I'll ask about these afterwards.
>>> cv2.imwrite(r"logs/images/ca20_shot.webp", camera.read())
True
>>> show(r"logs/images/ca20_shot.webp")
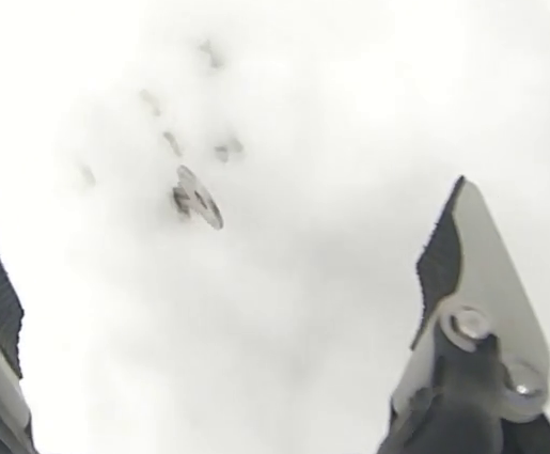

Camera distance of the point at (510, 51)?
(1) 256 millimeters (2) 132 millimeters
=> 2
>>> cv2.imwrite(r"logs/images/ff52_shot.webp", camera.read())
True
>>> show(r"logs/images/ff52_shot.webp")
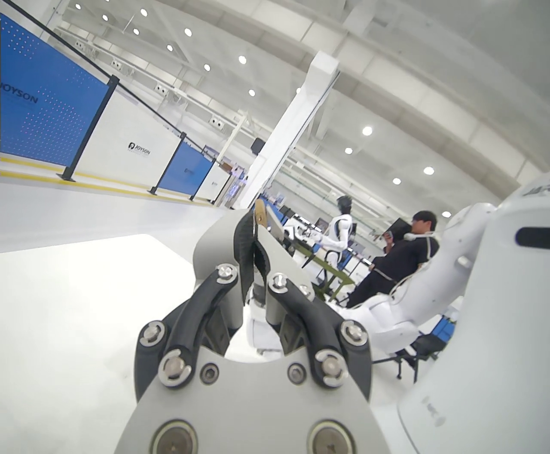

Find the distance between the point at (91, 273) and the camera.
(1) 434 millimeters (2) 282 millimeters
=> 1
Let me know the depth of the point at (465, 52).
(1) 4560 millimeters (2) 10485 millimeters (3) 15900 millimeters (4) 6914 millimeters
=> 1
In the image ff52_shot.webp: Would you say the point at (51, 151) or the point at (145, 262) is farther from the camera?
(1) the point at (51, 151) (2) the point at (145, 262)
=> 1
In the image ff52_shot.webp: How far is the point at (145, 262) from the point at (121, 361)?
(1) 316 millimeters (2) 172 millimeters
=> 1
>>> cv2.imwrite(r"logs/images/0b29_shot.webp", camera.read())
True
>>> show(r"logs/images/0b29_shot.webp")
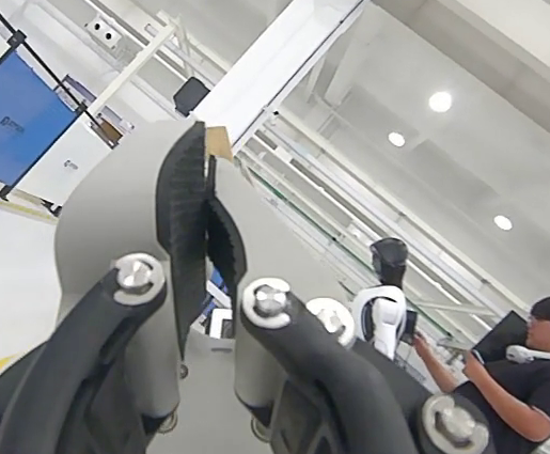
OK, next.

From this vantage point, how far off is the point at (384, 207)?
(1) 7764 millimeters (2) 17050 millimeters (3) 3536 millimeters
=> 1
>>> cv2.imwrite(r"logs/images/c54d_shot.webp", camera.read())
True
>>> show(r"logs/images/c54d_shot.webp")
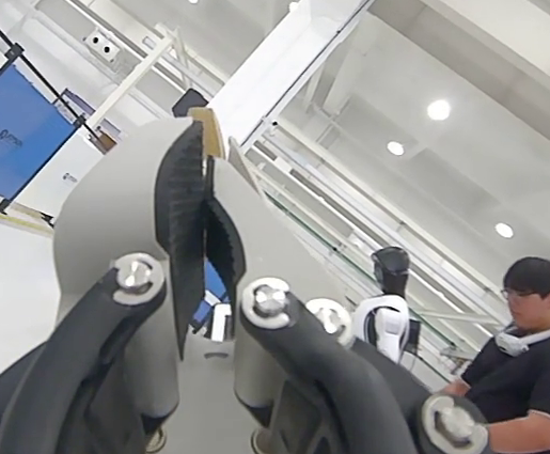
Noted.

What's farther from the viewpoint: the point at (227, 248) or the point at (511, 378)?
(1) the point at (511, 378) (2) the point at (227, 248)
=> 1
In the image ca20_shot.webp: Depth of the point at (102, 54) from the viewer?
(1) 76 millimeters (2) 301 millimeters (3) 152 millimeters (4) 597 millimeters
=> 3
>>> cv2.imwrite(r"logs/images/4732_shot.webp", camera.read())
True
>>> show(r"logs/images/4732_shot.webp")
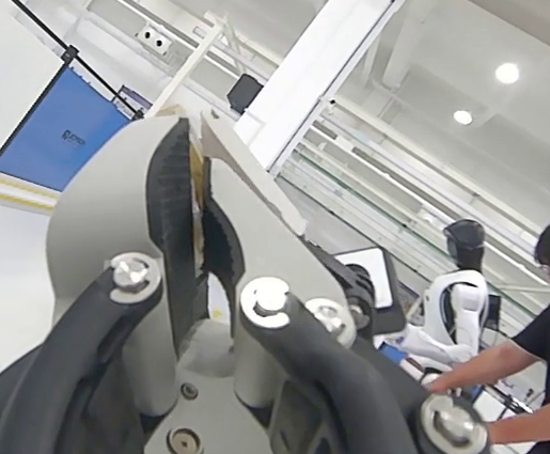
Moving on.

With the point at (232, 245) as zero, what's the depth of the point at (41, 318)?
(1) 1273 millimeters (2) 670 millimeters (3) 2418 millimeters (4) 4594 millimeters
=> 3
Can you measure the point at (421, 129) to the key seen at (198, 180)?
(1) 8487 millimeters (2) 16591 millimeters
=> 1
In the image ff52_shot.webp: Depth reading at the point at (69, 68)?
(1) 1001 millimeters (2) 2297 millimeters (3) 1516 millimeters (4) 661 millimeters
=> 3
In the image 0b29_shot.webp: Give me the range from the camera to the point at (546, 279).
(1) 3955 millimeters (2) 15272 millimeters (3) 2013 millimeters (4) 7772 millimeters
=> 4
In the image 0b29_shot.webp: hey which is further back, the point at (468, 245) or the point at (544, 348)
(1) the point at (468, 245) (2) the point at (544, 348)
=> 1
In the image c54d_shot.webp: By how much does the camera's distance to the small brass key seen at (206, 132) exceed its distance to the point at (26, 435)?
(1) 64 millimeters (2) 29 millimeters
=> 1
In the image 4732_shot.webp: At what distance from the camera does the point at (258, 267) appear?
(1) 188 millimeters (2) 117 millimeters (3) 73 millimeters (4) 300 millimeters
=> 2
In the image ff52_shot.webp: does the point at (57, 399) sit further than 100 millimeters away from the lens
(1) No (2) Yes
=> 2
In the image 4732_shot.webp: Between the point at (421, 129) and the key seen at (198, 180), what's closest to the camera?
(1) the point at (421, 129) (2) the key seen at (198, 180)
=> 2
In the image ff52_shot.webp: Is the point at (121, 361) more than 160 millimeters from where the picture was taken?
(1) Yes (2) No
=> 1
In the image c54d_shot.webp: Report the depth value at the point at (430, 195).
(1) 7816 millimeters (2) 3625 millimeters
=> 1
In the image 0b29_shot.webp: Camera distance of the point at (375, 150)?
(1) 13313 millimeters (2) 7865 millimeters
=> 2
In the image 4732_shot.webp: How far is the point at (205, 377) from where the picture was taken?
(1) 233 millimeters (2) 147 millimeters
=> 2
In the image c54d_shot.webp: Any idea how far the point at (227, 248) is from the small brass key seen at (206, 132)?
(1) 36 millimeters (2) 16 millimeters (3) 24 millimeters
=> 1
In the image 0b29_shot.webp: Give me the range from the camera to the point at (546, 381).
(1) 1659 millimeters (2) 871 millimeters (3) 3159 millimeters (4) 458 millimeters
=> 1
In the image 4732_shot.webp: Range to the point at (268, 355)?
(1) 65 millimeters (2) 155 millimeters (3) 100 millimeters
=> 3
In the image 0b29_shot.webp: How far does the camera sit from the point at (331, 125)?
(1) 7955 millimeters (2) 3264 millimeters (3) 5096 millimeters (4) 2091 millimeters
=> 1
